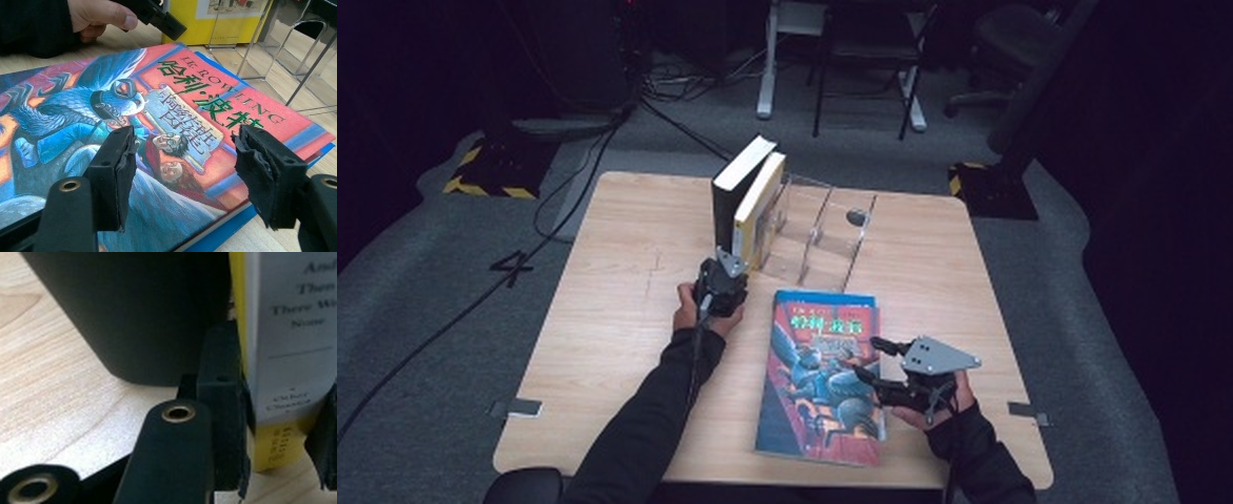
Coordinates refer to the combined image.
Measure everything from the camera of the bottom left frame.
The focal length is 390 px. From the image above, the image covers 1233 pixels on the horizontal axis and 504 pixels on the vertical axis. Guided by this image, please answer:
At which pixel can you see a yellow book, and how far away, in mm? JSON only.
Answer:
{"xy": [316, 285], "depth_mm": 43}

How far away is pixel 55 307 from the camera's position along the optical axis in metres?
0.17

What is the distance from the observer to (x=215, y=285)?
9.6 centimetres

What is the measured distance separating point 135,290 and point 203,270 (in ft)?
0.05

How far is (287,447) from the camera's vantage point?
3.51 inches

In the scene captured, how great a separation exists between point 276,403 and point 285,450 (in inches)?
1.08

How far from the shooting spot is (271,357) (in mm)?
56

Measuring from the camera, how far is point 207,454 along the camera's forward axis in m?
0.06

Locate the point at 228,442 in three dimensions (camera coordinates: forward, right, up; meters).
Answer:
(0.078, 0.012, -0.013)

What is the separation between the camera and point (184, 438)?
6.6 centimetres

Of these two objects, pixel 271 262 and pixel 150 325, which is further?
pixel 150 325

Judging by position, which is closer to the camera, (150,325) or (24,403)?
(150,325)

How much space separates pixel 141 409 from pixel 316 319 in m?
0.09

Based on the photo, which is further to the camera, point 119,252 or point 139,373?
point 139,373

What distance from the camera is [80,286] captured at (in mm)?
93

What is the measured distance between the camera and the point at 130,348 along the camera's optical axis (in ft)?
0.36

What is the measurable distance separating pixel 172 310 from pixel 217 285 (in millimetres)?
13

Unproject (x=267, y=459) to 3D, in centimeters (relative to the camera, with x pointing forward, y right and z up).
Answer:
(10.0, 2.6, -2.1)
